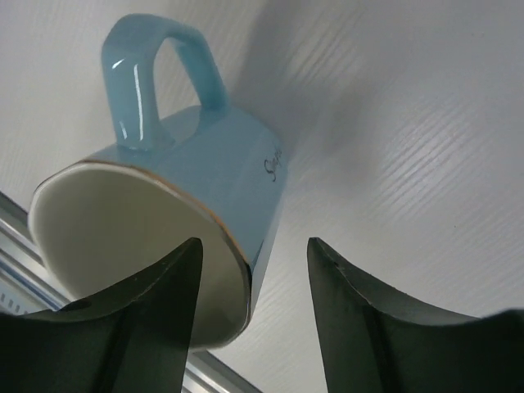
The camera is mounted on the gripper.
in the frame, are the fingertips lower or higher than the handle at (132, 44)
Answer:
lower
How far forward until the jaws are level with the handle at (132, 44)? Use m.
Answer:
0.013
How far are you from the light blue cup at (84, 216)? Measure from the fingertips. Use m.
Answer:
0.071
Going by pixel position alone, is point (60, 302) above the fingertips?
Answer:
no
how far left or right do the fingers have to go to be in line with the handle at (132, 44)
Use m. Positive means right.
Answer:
-0.034
